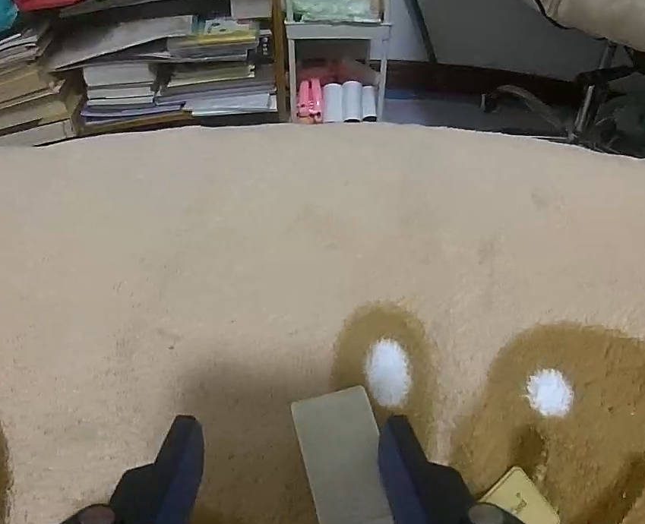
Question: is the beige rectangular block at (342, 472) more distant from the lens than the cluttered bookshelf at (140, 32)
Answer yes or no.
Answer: No.

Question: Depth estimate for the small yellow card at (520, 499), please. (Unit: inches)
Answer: Somewhere near 5.5 in.

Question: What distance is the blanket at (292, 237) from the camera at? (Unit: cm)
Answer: Maybe 23.9 cm.

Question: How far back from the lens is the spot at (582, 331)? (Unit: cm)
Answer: About 19.9 cm.

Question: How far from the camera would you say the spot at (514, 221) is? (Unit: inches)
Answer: 10.0 in, roughly.

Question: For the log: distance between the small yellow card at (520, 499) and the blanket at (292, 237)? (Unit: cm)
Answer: Around 16.2 cm, point to point.

